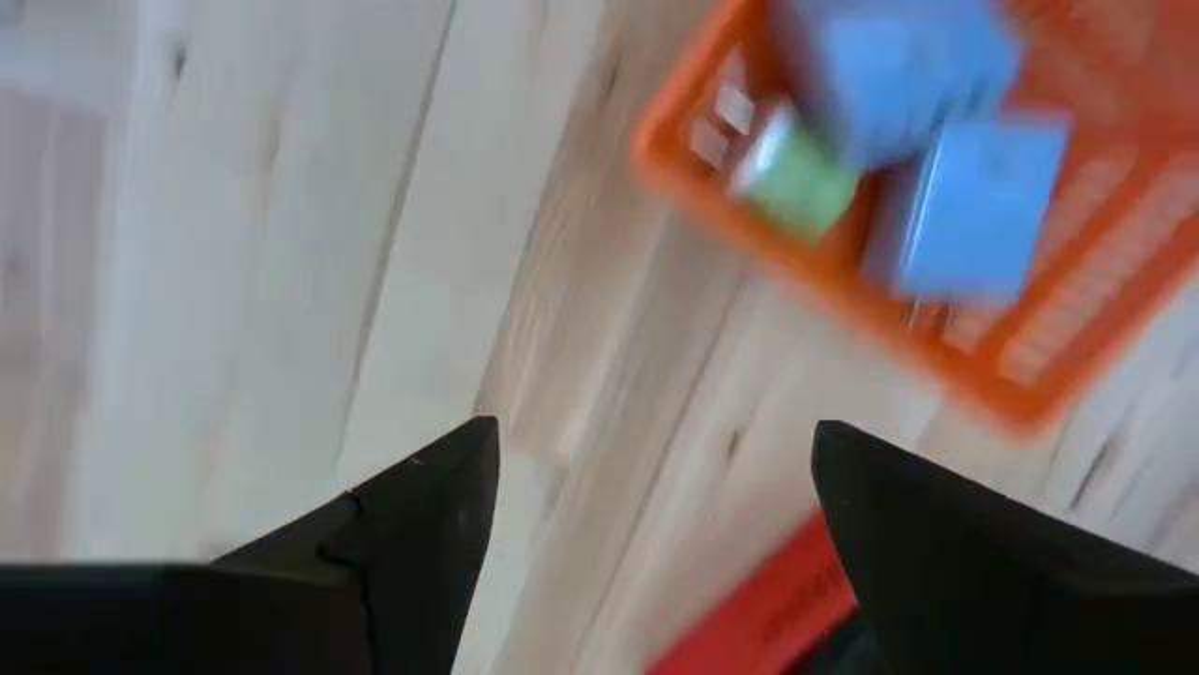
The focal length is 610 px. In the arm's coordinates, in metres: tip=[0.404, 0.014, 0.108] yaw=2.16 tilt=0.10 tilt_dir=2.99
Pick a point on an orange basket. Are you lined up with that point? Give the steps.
Orange basket: at (975, 319)
Where the gripper would land: (607, 300)
Error right in the image ≈ 0.130 m
Error up in the image ≈ -0.004 m
Image right, in the arm's axes = (cos(yaw), sin(yaw)) = (cos(2.16), sin(2.16)) = (-0.556, 0.831)
Image up, in the arm's axes = (-sin(yaw), cos(yaw)) = (-0.831, -0.556)
Move = error right × image right + error up × image up = 0.130 × (-0.556, 0.831) + (-0.004) × (-0.831, -0.556) = (-0.069, 0.110) m
Goal = tip + move = (0.404, 0.014) + (-0.069, 0.110) = (0.335, 0.124) m
Distance to move = √((-0.069)² + 0.110²) = 0.130 m
Lined up (within 0.02 m)? 0.130 ≥ 0.02, so no
